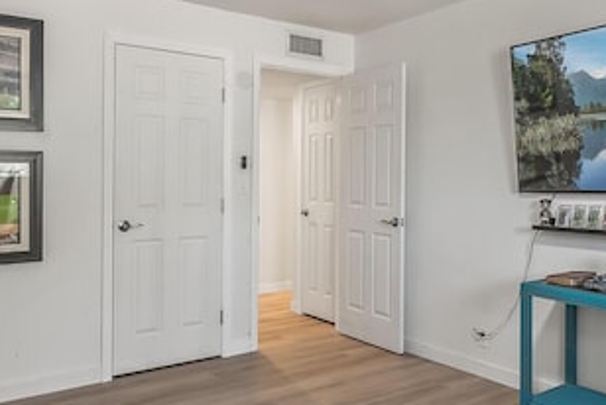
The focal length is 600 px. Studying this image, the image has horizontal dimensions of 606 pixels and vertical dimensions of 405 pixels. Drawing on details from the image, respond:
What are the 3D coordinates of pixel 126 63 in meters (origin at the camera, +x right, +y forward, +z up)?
(-1.10, 4.12, 0.89)

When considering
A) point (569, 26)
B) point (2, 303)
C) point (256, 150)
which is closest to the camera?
point (569, 26)

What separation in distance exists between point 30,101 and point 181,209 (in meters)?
1.11

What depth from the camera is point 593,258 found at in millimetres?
3131

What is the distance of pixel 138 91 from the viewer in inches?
164

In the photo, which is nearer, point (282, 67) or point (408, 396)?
point (408, 396)

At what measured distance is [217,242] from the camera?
4.47 meters

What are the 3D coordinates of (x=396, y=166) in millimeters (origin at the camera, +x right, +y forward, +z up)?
(677, 4241, 259)

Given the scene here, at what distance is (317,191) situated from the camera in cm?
548

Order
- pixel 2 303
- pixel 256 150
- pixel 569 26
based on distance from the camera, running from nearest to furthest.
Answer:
pixel 569 26 < pixel 2 303 < pixel 256 150

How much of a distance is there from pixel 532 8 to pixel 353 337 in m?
2.80

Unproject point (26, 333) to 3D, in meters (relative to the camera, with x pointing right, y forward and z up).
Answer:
(-1.58, 3.88, -0.77)

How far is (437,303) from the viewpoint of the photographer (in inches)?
165

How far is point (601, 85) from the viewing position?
9.69 feet

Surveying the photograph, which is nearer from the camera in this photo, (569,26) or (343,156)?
(569,26)

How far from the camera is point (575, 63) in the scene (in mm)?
3069

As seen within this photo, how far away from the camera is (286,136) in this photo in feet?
22.6

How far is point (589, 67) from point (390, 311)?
221cm

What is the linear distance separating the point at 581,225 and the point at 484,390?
1.21 meters

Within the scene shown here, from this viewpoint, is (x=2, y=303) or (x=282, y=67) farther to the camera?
(x=282, y=67)

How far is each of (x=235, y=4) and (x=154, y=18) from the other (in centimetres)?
53

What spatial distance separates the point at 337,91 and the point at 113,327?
239 cm

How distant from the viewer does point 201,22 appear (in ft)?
14.3
